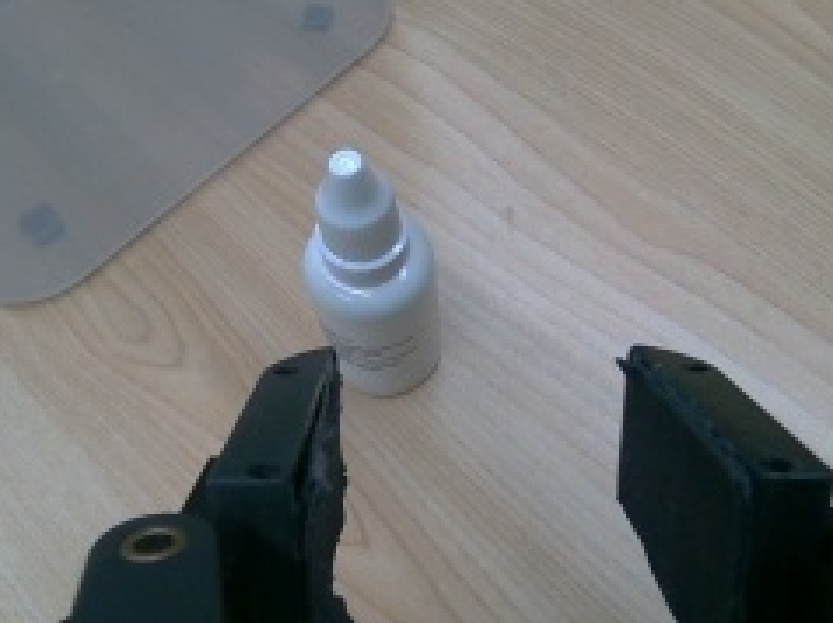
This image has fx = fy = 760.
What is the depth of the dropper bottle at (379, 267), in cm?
17.0
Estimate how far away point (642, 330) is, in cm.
21.7
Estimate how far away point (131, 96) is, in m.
0.199
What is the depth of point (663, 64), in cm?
25.6
